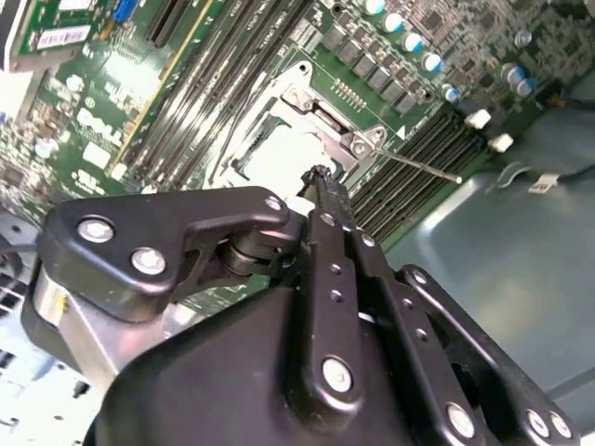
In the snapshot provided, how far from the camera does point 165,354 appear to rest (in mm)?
62

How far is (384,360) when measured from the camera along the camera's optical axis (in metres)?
0.084

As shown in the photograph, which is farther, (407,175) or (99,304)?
(407,175)

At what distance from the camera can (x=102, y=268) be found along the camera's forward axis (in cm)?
6.6

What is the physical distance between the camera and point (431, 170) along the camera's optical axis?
0.720ft

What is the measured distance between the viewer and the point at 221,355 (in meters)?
0.066

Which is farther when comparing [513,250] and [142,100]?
[142,100]

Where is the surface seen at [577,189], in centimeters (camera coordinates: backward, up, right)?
(-16.5, 1.4, 12.8)

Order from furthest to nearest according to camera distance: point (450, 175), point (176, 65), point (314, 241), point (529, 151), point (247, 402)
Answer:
1. point (450, 175)
2. point (529, 151)
3. point (176, 65)
4. point (314, 241)
5. point (247, 402)

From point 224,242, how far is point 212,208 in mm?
17

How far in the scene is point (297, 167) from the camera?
0.215m

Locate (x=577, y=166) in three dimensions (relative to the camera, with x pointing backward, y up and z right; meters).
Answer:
(-0.169, 0.025, 0.131)

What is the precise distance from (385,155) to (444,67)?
5.6 cm

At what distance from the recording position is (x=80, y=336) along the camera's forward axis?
0.231 feet

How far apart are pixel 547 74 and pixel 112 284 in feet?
0.754

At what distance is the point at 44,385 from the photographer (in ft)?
0.674

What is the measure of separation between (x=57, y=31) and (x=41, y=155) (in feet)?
0.358

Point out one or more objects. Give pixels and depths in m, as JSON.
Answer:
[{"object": "cpu", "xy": [280, 153], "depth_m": 0.211}]
